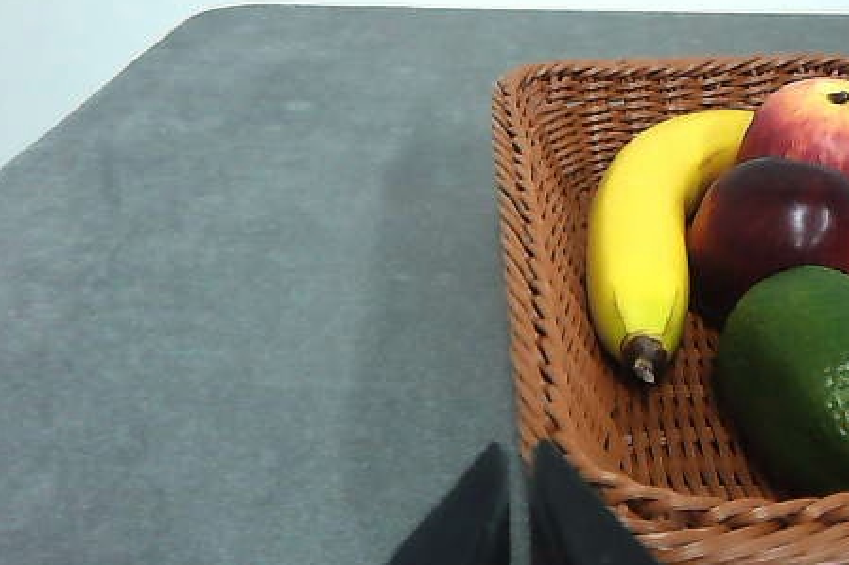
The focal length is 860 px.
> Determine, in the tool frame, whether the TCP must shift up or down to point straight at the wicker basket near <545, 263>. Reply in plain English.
For pointing at the wicker basket near <545, 263>, the required vertical shift in the gripper's frame is down.
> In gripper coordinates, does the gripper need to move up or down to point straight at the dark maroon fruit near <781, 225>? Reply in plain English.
In the gripper's own frame, the vertical direction toward the dark maroon fruit near <781, 225> is down.
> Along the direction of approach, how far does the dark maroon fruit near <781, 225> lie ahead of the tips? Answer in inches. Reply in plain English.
In the pointing direction, the distance still to close between the jaws and the dark maroon fruit near <781, 225> is 7.1in.
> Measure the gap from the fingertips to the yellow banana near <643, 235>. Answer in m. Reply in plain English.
The gap from the gripper tips to the yellow banana near <643, 235> is around 0.205m.
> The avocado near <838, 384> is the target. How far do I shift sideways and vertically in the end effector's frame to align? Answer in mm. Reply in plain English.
The in-plane displacement from the gripper axis to the avocado near <838, 384> amounts to 87mm to the right and 44mm down.
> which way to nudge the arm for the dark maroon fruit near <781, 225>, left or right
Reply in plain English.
In the photo, the dark maroon fruit near <781, 225> is found to the right of the gripper.
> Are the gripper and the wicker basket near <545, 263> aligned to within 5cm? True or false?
true
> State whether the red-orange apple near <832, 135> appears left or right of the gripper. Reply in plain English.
The lateral correction needed for the red-orange apple near <832, 135> is to the right.
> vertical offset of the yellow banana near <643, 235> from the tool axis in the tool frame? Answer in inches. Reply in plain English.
The up/down offset of the yellow banana near <643, 235> from the tool axis, in the gripper's frame, is 1.2in down.
